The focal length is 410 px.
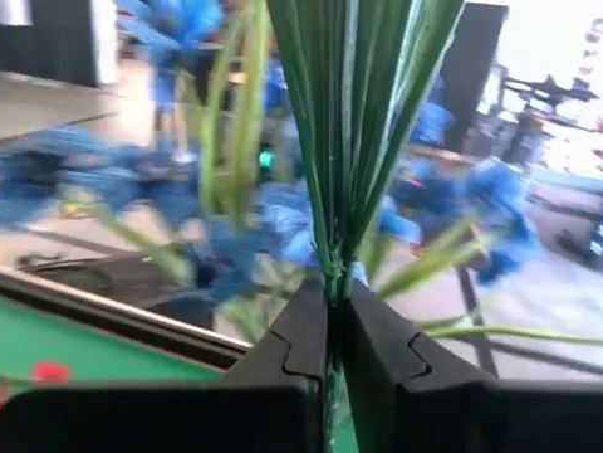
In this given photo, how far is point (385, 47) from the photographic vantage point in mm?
64

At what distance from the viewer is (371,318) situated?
0.262ft

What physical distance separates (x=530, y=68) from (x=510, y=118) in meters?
0.376

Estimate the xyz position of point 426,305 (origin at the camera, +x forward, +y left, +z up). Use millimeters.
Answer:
(2063, -631, -397)

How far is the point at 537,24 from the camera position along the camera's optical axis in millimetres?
2960

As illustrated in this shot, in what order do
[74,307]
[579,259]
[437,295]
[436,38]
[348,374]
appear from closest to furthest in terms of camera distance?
[436,38] < [348,374] < [74,307] < [437,295] < [579,259]

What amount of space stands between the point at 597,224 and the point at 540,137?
70.1cm

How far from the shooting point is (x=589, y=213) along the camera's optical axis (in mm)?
2920

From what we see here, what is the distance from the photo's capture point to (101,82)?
5019mm

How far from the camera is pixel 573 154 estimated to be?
2861 millimetres

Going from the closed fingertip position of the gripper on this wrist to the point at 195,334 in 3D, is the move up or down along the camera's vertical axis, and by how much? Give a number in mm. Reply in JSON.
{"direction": "down", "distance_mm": 91}

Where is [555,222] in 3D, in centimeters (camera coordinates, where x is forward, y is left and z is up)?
(311.7, -194.1, 3.3)

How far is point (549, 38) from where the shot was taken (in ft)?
9.758

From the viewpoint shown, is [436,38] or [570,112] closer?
[436,38]

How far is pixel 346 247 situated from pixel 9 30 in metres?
6.286

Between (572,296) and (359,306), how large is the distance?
2.768m

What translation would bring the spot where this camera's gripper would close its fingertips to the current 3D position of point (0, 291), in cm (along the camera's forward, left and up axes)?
(33.3, 34.4, -5.3)

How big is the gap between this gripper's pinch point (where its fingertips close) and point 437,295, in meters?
2.201

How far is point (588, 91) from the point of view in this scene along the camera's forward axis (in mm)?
3003

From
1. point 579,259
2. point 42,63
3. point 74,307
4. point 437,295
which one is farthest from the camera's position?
point 42,63

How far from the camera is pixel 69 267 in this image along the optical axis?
37.37 inches

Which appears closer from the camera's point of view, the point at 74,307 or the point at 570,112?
the point at 74,307

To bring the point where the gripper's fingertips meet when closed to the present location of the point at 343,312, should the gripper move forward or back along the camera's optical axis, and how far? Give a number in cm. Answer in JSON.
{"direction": "back", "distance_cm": 1.9}

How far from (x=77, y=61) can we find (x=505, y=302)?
5.358 metres

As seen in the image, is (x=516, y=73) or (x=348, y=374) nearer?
(x=348, y=374)

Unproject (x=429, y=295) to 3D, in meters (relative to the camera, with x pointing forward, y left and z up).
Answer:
(2.150, -0.671, -0.361)

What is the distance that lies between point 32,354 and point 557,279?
2.829 meters
